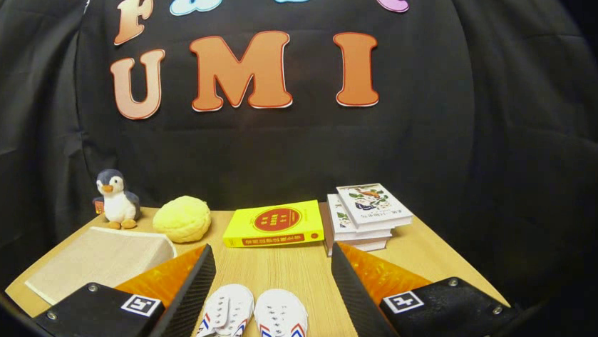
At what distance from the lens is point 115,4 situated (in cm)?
61.9

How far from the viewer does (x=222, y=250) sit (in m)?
0.511

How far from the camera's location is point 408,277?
0.326 ft

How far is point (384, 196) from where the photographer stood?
1.846 feet

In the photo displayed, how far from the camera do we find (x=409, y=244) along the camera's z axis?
48.4 centimetres

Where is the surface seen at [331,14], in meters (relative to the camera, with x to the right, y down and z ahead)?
(0.141, -0.630, 0.668)

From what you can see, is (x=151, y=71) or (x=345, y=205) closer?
(x=345, y=205)

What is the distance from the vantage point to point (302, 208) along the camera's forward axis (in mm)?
596

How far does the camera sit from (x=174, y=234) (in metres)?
0.496

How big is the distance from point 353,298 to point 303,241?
414 mm

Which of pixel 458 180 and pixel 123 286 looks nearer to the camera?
pixel 123 286

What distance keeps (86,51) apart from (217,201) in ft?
3.925

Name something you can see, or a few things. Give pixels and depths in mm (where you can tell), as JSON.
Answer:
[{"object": "yellow book", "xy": [275, 223], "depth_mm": 541}, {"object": "table", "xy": [428, 260], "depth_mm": 414}, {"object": "round yellow cushion", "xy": [182, 218], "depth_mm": 513}, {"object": "plush penguin", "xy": [116, 200], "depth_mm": 538}, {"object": "flat beige storage box", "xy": [100, 260]}]

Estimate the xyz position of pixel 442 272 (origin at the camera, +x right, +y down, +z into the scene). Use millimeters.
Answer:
(298, 245, 363)

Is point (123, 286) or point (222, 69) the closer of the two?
point (123, 286)

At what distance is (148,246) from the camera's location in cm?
28.6

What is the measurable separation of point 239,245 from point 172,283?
1.497 ft

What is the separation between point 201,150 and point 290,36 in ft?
1.903
